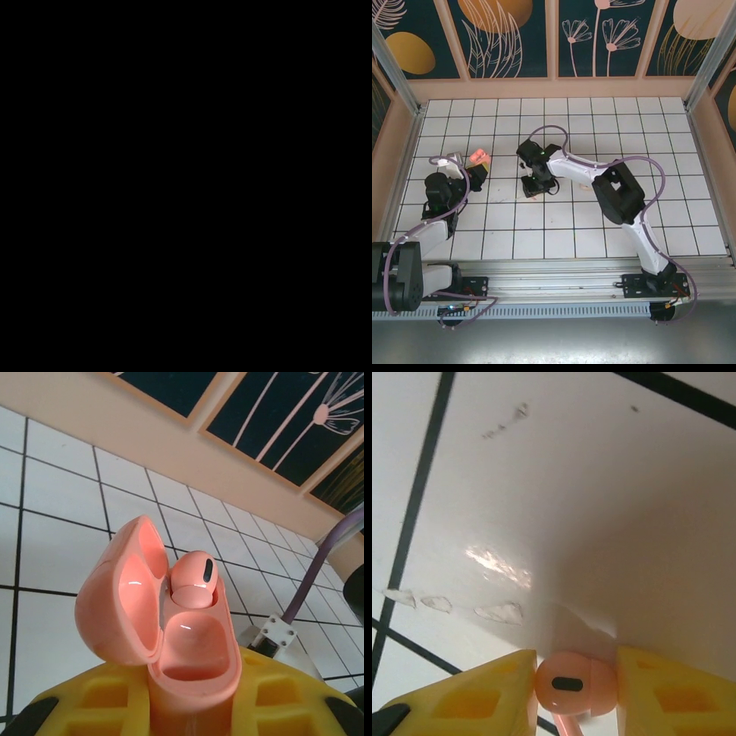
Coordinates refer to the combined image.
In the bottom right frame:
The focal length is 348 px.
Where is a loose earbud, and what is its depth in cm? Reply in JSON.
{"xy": [575, 684], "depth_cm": 8.7}
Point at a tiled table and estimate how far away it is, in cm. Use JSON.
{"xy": [655, 500], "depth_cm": 7.9}
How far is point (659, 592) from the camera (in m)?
0.085
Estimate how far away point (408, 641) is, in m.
0.113
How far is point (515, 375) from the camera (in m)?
0.078
